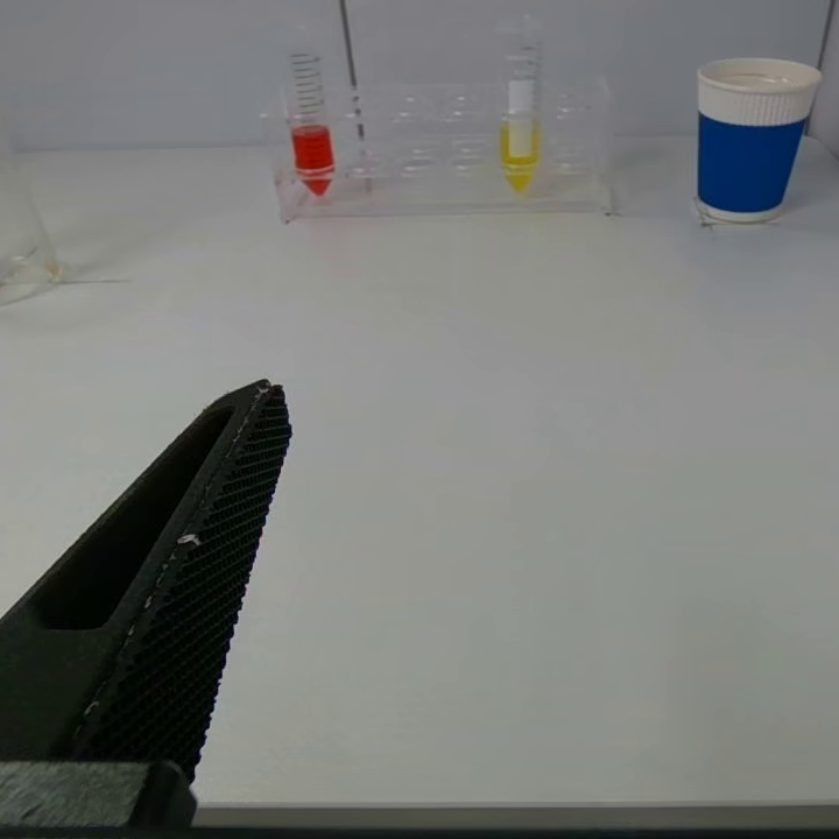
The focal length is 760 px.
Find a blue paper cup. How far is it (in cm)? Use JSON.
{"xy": [756, 91], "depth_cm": 45.7}
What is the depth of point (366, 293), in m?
0.454
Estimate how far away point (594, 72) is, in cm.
64.7
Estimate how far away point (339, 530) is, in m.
0.301
